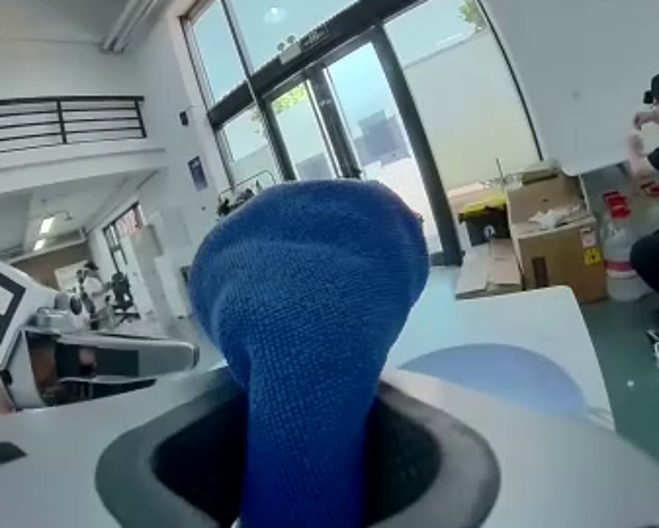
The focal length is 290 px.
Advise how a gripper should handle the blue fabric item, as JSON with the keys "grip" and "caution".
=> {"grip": "pinch a fold of the fabric firmly", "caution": "it is soft and may sag or snag, so lift it slowly"}
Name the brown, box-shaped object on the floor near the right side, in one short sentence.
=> It is a cardboard box.
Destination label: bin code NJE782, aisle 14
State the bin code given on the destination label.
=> NJE782
How far is the point at 493,253 to the point at 116,157, in feet? Roughly is fine. Use a full sentence.
=> The distance of the point at 493,253 from the point at 116,157 is about 15ft.
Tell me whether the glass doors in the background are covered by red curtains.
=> No, they aren't.
The point at 356,159 is how far from the spot near 515,378, in feet? Roughly is fine. Use a full sentence.
=> A string stretched from the spot near 515,378 to the point at 356,159 would measure 9ft.
The point at 173,79 vs the spot near 515,378: how much deeper into the scene is the first, in feet? Roughly is fine. Use a full sentence.
=> The camera's distance to the point at 173,79 is greater than its distance to the spot near 515,378 by 10ft.
